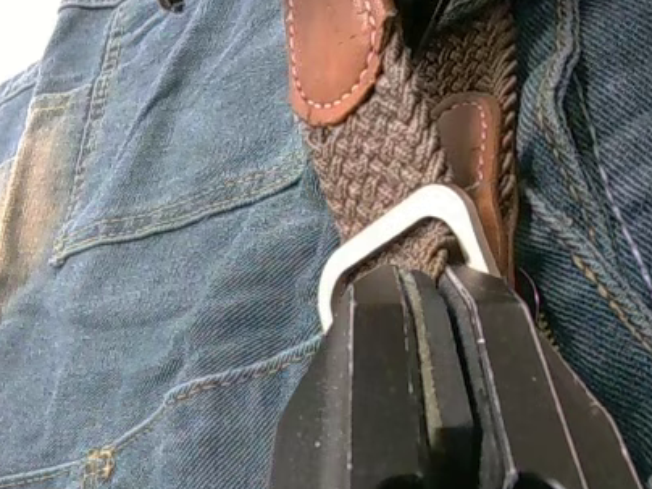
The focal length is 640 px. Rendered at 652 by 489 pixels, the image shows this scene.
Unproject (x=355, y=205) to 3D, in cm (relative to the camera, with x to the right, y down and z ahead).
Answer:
(0.6, -0.7, 12.5)

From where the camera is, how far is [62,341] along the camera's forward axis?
261mm

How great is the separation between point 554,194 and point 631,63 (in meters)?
0.03

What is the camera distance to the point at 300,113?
139mm

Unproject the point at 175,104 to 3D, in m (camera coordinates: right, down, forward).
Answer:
(-0.064, -0.060, 0.281)

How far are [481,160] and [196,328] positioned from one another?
0.360ft

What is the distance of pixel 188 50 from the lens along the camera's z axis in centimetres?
28.9

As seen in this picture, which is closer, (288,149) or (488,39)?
(488,39)

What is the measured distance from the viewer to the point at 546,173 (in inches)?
4.89

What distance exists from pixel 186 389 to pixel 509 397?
13.7cm

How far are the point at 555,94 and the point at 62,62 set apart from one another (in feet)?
1.03

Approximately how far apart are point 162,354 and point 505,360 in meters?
0.17

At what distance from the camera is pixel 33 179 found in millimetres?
342

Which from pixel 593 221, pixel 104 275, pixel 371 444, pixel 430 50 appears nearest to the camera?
pixel 371 444

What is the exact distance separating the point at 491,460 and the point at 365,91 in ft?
0.27

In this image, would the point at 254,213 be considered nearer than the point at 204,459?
No

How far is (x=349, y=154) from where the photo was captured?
0.418ft

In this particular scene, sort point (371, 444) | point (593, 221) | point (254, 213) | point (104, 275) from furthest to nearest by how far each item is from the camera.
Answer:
point (104, 275), point (254, 213), point (593, 221), point (371, 444)

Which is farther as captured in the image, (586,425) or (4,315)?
(4,315)

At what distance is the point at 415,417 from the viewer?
0.197ft

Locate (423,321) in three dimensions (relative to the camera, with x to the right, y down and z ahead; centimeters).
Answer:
(1.1, 0.9, 7.4)

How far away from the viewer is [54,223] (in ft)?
1.04

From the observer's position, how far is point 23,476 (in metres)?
0.24
